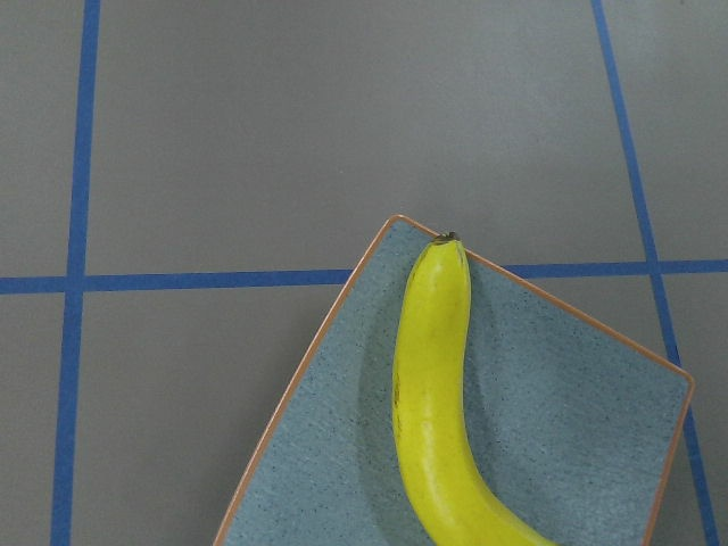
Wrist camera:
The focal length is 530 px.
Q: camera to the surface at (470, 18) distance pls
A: 43 cm
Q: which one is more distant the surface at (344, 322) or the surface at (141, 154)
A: the surface at (141, 154)
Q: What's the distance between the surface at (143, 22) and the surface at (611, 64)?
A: 37 cm
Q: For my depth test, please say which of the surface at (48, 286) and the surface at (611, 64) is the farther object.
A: the surface at (611, 64)
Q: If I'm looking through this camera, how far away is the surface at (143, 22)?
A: 37 cm
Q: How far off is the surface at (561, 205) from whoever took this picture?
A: 40 cm
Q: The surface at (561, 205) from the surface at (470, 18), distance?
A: 17 cm
